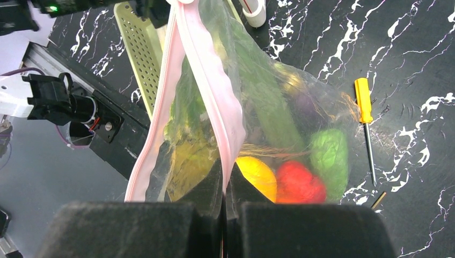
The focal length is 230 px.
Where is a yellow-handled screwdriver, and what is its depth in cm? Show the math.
Position in the image: (362, 90)
Endpoints: (360, 78), (375, 186)
Apparent span = sqrt((375 - 360)**2 + (186 - 78)**2) = 109 px
Physical span ~ 16.5 cm
Depth = focal length * physical span / apparent span = 230 * 16.5 / 109 = 34.8 cm
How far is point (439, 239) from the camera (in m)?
0.318
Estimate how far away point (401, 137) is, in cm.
34.0
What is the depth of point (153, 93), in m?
0.431
